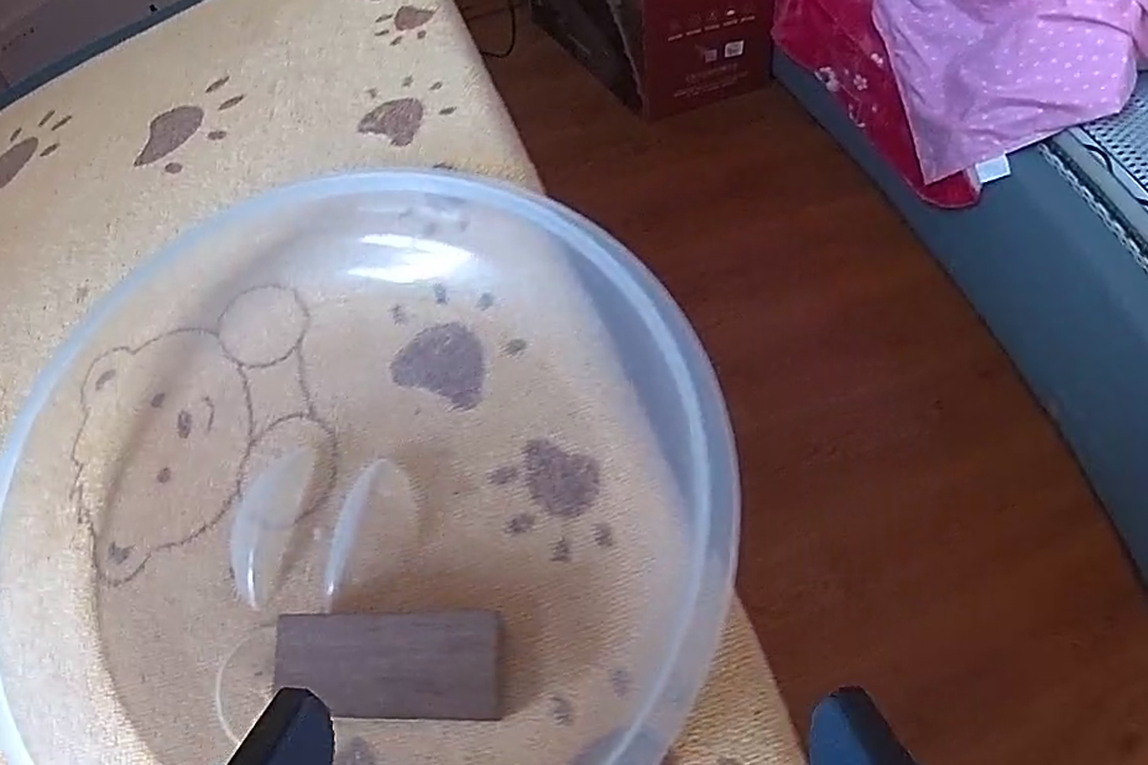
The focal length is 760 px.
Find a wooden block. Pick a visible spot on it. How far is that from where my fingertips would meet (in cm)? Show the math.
Where the fingertips would meet: at (582, 703), depth ≈ 12.9 cm
Wooden block: at (389, 669), depth ≈ 18.3 cm
Ahead = object depth - fingertip depth = 18.3 - 12.9 = 5.4 cm
Right of the fingertips ≈ -4.8 cm
Down from the fingertips ≈ 0.7 cm
Total distance = √(ahead² + right² + down²) = √(5.4² + (-4.8)² + 0.7²) = 7.3 cm
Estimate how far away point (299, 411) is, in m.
0.233
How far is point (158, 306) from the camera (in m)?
0.260
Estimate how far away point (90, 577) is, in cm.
21.6
